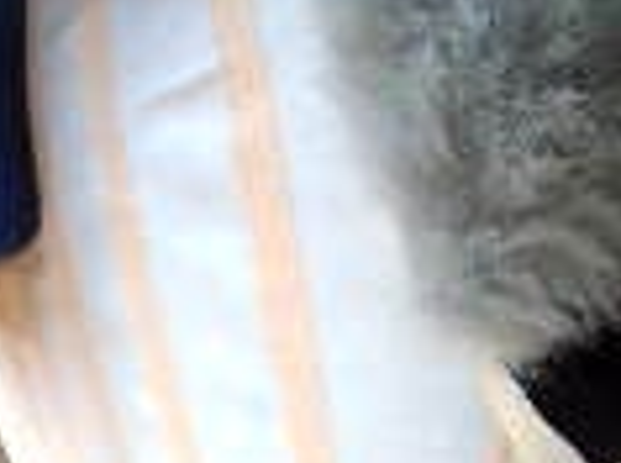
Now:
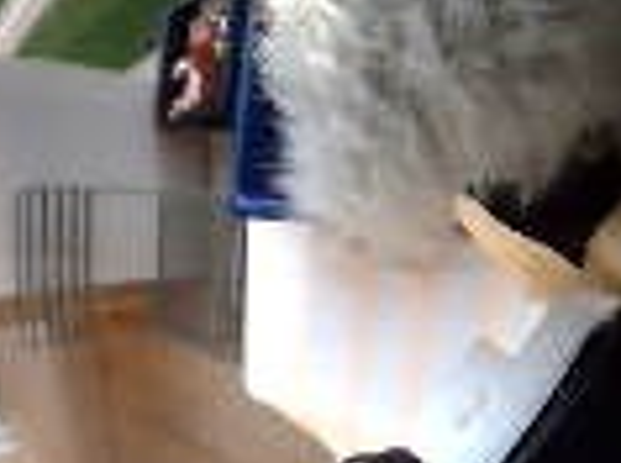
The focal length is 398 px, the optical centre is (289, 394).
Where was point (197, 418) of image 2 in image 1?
hidden
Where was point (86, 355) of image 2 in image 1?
hidden
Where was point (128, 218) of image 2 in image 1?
hidden
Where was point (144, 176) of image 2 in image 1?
hidden
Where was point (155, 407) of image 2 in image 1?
hidden
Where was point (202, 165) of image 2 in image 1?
hidden
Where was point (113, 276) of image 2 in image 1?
hidden
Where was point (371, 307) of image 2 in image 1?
[34, 393]
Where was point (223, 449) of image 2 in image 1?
out of view
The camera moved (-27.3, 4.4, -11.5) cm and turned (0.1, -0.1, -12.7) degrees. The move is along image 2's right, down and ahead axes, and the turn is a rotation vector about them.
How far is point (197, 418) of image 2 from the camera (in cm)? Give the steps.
Same point in image 1: hidden, so can't triangulate
Estimated depth ≈ 202.1 cm
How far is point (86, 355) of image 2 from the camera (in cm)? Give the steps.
Same point in image 1: hidden, so can't triangulate
Estimated depth ≈ 281.8 cm
